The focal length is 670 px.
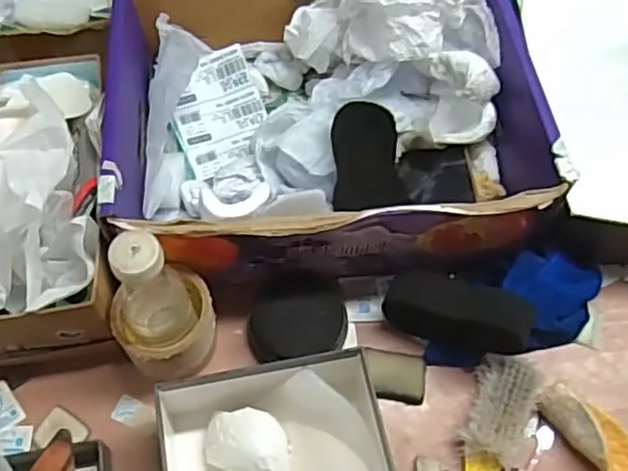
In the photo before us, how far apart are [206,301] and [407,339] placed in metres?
0.200

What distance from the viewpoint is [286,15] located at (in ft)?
2.461

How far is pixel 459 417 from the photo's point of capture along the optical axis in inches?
24.77

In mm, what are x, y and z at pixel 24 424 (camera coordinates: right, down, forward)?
(-269, 175, 613)

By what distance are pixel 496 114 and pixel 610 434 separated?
308 millimetres

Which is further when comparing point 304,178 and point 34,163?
point 304,178

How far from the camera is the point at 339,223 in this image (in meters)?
0.567

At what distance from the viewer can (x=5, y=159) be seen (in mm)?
555

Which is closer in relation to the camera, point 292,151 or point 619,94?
point 292,151

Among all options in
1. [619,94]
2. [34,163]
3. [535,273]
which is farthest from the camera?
[619,94]

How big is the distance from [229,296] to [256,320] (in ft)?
0.176

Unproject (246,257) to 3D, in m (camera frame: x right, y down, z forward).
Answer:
(-0.064, 0.021, 0.630)

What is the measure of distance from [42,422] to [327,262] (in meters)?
0.304

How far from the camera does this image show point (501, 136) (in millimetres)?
698

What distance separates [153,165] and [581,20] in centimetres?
53.1

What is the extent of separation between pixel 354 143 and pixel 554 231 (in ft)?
0.660

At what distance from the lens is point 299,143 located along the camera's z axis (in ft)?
2.216

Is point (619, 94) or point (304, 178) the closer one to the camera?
point (304, 178)

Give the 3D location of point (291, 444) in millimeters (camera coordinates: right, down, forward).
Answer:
(-21, 182, 596)

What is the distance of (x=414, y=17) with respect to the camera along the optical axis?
0.635m

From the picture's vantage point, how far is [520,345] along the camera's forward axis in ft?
1.990

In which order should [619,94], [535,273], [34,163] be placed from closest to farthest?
[34,163] < [535,273] < [619,94]

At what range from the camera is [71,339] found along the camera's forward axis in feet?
1.987
